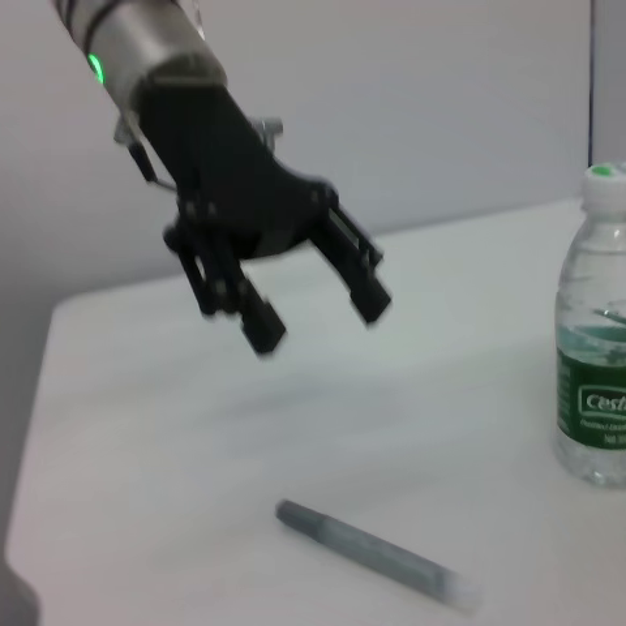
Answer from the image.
**Question:** Planning a pinch grasp on the art knife: how wide is it? In cm, please.
**Answer:** 1.7

**Question:** How far does the camera sit from the art knife? In cm, please.
**Answer:** 41.6

